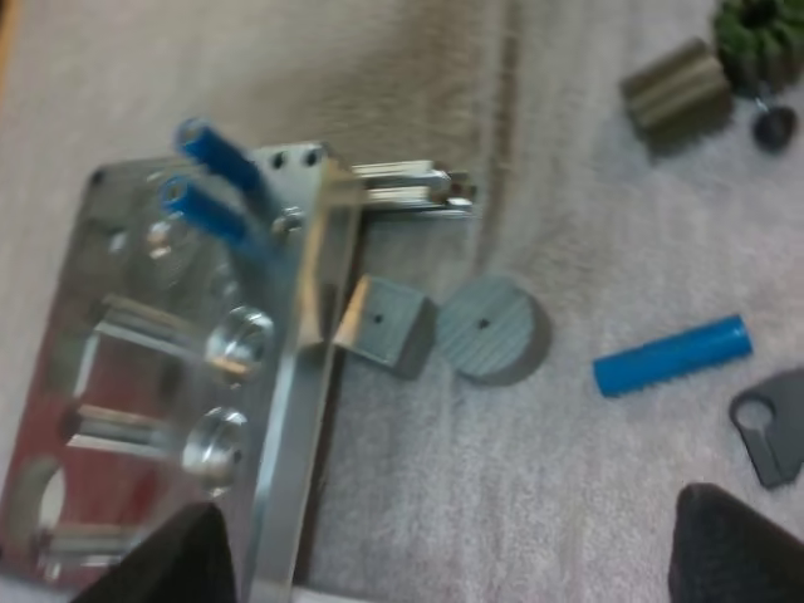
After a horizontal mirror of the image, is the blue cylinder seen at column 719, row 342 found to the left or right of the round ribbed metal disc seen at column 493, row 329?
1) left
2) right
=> 1
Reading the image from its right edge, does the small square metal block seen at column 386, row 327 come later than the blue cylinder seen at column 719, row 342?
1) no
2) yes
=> 2
